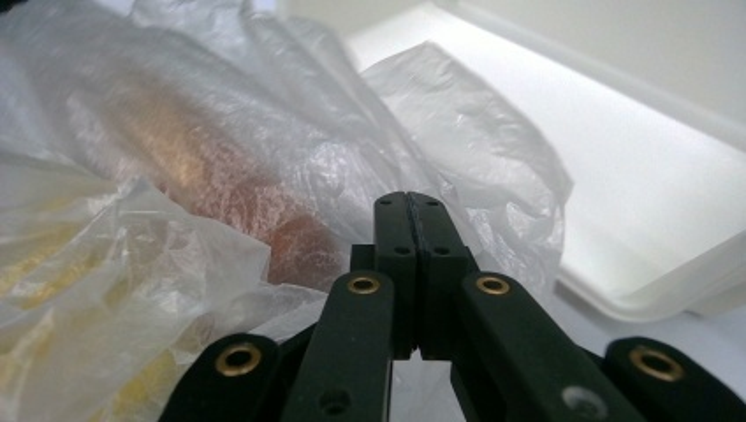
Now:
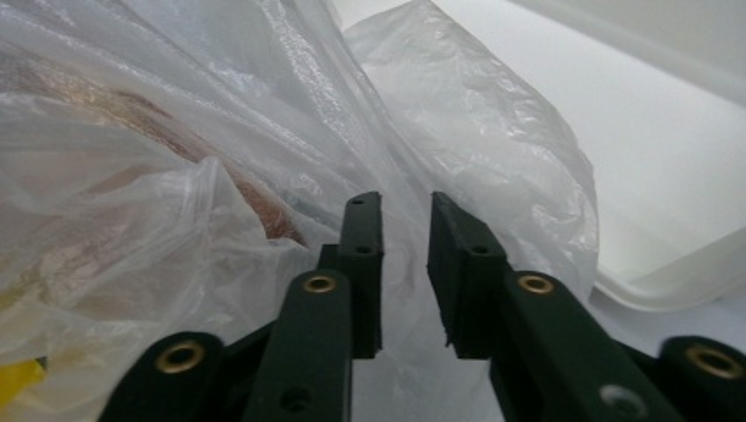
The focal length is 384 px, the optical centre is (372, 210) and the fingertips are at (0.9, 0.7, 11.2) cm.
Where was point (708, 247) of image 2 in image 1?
[685, 268]
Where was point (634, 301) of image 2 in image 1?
[616, 313]
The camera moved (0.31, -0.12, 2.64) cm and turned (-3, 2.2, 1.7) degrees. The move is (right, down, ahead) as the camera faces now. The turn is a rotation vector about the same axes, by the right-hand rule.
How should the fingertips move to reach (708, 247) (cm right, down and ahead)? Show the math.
Match in image 1: (685, 268)
Lens distortion: small
Without the rotation = (685, 268) rotated by (3, -2.2, -1.7) degrees = (661, 237)
Disparity in x = 661 − 708 = -47 px
Pixels from centre = 661 − 372 = 289 px
Depth = (focal length × move right − pixels from centre × move ahead) ÷ disparity = (384 × 0.31 − 289 × 2.64) ÷ (-47) = (119.04 − 762.96) ÷ (-47) = -643.92 ÷ (-47) = 13.7 cm
Right of the camera = (x − centre x) × depth ÷ focal length = (708 − 372) × 13.7 ÷ 384 = 12.0 cm
Down from the camera = (y − centre y) × depth ÷ focal length = (247 − 210) × 13.7 ÷ 384 = 1.3 cm
From the fingertips = (right, down, depth) − fingertips = (12.0, 1.3, 13.7) − (0.9, 0.7, 11.2) = (11.1, 0.6, 2.5) cm
Is that point where the fingertips would close? no
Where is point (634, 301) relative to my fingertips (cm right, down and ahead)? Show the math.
Match in image 1: (616, 313)
Lens distortion: small
Without the rotation = (616, 313) rotated by (3, -2.2, -1.7) degrees = (596, 283)
Disparity in x = 596 − 634 = -38 px
Pixels from centre = 596 − 372 = 224 px
Depth = (focal length × move right − pixels from centre × move ahead) ÷ disparity = (384 × 0.31 − 224 × 2.64) ÷ (-38) = (119.04 − 591.36) ÷ (-38) = -472.32 ÷ (-38) = 12.4 cm
Right of the camera ≈ 8.6 cm
Down from the camera ≈ 3.0 cm
From the fingertips = (right, down, depth) − fingertips = (8.6, 3.0, 12.4) − (0.9, 0.7, 11.2) = (7.7, 2.3, 1.2) cm
Is that point where the fingertips would close? no
